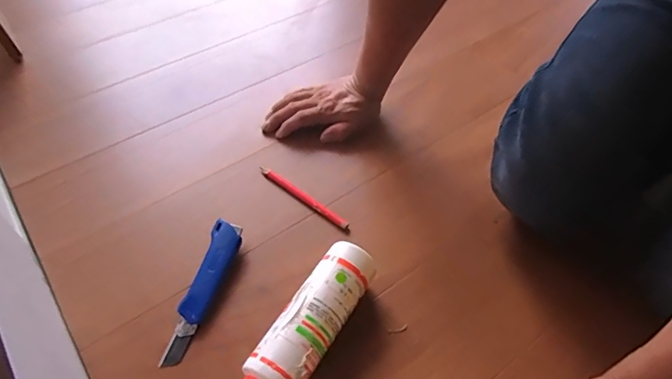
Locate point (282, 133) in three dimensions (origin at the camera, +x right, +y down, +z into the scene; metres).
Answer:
(-0.079, -0.082, 0.681)

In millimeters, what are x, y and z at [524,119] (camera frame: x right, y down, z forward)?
(208, -78, 535)

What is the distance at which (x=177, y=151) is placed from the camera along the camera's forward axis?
2.181ft

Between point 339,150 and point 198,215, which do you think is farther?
point 339,150

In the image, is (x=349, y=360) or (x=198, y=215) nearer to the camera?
(x=349, y=360)

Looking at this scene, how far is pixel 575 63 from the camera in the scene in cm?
51.4

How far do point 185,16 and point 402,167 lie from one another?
0.56m

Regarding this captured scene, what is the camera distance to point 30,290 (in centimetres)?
50.3

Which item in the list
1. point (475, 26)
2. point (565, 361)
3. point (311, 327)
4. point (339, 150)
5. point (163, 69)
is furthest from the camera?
point (475, 26)

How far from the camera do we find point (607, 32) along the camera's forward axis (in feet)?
1.65

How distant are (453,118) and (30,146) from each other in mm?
635

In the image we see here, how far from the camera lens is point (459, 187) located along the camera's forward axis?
642 millimetres

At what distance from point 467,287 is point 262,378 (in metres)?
0.26

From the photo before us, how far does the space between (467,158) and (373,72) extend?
0.18 meters

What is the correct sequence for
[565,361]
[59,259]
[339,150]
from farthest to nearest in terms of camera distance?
[339,150] > [59,259] > [565,361]

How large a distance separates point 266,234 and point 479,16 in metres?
0.67

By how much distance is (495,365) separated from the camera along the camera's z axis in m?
0.48

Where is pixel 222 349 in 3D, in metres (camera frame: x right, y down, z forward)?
(-0.118, 0.165, 0.472)

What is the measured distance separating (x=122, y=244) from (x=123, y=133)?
20.4 centimetres

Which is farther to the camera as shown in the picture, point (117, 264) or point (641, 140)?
point (117, 264)

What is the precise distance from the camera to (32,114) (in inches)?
27.86

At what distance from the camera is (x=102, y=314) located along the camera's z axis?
0.49 meters

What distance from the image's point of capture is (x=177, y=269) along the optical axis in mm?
536
